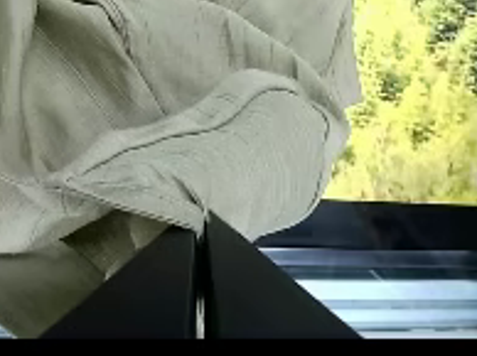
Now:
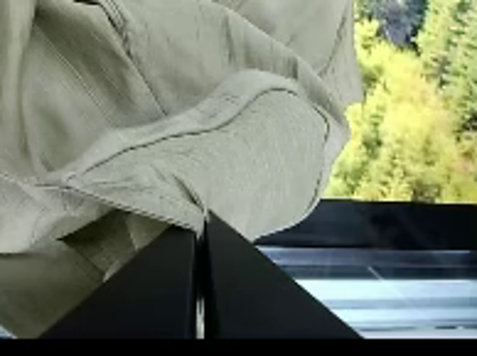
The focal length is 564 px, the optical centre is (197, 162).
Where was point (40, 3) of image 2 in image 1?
[41, 4]
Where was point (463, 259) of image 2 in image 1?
[463, 259]
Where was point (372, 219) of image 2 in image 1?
[372, 220]
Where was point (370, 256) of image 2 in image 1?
[371, 257]
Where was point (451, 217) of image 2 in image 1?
[451, 218]
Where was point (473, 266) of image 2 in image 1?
[473, 267]
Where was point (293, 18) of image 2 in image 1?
[294, 19]
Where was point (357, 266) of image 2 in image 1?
[359, 267]
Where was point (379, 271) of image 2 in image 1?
[380, 272]
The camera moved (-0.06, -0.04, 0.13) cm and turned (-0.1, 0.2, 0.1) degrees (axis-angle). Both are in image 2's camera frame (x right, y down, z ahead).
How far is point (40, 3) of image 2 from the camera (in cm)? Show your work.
In image 1: (41, 4)
Lens distortion: small
Without the rotation = (41, 4) rotated by (0.1, -0.2, -0.1) degrees = (39, 3)
Disparity in x = 39 − 40 = -1 px, too small to triangulate
Depth ≈ 31.6 cm
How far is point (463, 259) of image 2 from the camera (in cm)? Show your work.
In image 1: (463, 259)
Lens distortion: small
Without the rotation = (463, 259) rotated by (0.1, -0.2, -0.1) degrees = (461, 257)
Disparity in x = 461 − 463 = -2 px, too small to triangulate
Depth ≈ 43.4 cm
